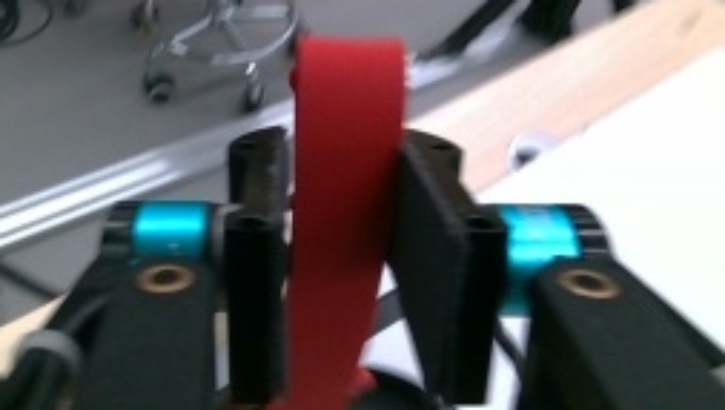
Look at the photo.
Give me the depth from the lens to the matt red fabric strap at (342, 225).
It's roughly 10.1 centimeters from the lens.
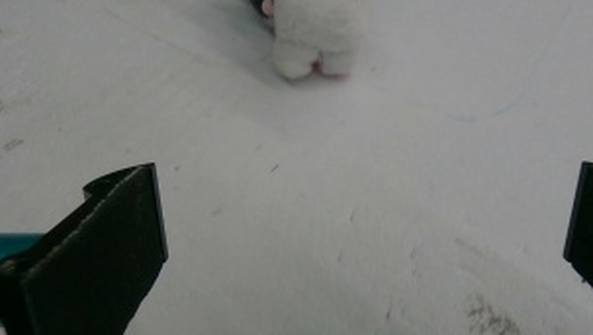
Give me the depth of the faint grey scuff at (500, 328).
It's roughly 14.4 centimeters from the lens.
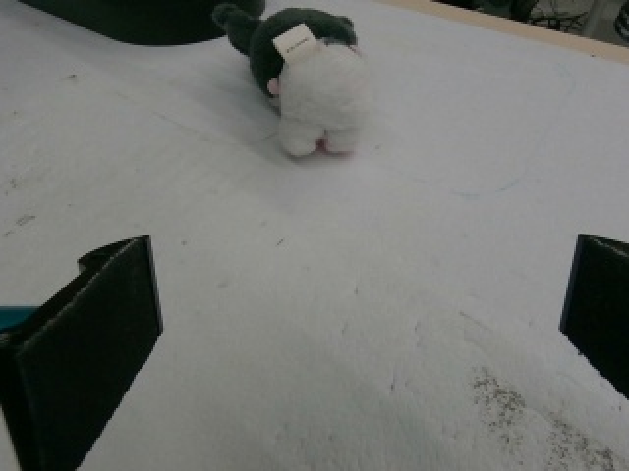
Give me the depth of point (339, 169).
It's roughly 23.1 centimeters from the lens.
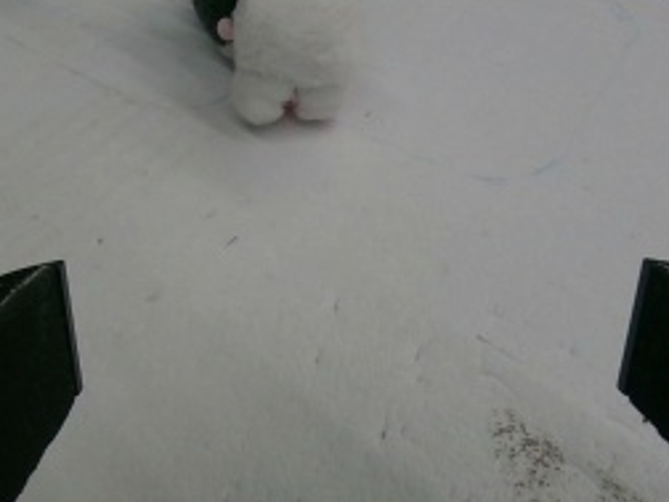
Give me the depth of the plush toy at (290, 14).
It's roughly 19.8 centimeters from the lens.
